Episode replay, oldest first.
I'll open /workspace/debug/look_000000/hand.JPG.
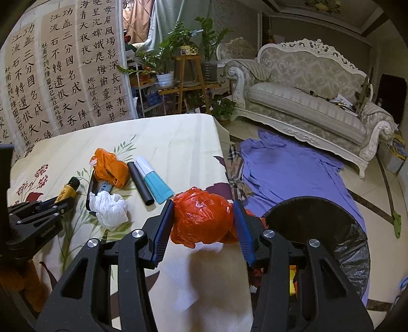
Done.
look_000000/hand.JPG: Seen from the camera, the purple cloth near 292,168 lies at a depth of 111.8 centimeters.
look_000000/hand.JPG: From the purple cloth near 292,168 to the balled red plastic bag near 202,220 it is 124.0 centimeters.
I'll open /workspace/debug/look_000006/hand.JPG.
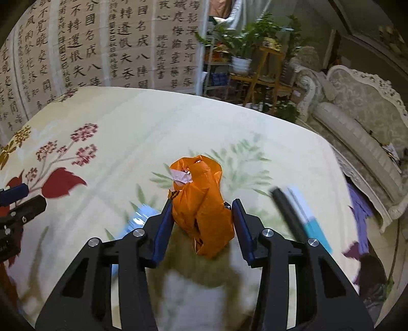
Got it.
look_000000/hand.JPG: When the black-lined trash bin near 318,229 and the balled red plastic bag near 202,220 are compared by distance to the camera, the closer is the balled red plastic bag.
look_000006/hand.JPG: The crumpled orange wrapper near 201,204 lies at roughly 9.5 centimeters from the camera.
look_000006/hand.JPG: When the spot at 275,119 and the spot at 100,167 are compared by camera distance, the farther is the spot at 275,119.
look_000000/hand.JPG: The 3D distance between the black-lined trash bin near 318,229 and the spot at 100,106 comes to 132.2 centimeters.
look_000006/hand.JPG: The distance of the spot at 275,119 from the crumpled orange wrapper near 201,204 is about 27.4 centimeters.
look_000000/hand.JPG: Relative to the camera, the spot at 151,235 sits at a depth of 7.7 centimeters.
